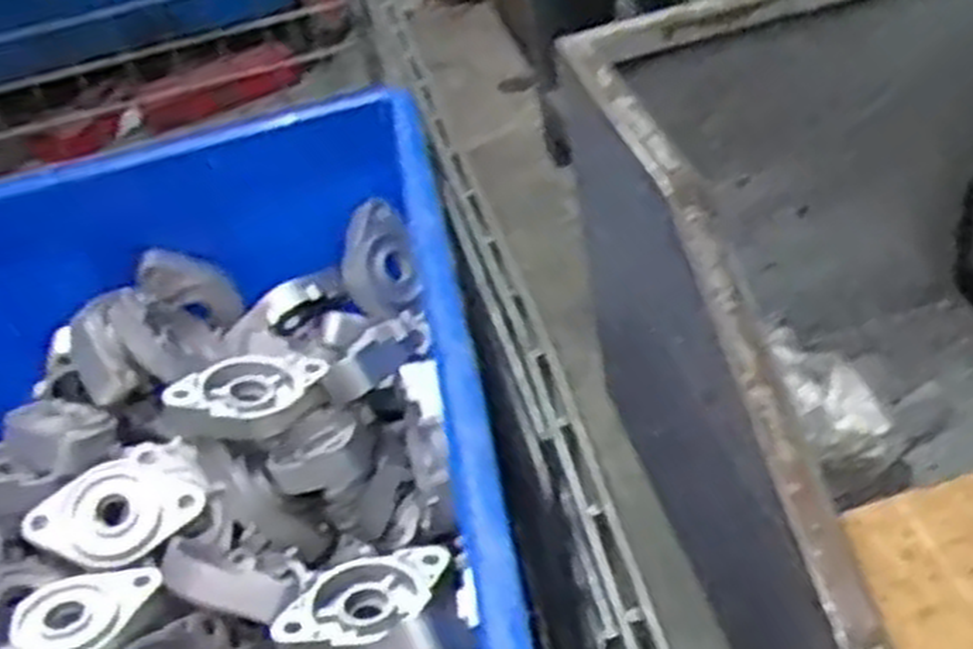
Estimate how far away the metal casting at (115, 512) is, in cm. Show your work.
Endpoints: (42, 550), (192, 450)
Real span: about 10.8 cm
Span in pixels = sqrt((192 - 42)^2 + (550 - 450)^2) = 180 px
Focal length: about 1070 px
Depth = focal length * real span / span in pixels = 1070 * 10.8 / 180 = 64.2 cm
